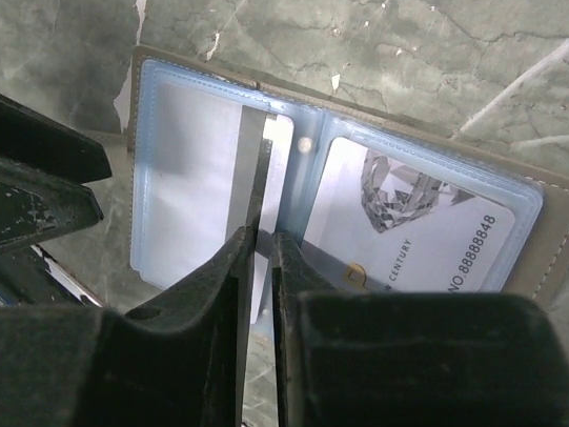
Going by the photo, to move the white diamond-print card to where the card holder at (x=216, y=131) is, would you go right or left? Left
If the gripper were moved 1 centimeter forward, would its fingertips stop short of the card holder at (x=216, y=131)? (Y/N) Y
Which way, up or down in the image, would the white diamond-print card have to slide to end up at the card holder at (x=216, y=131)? Up
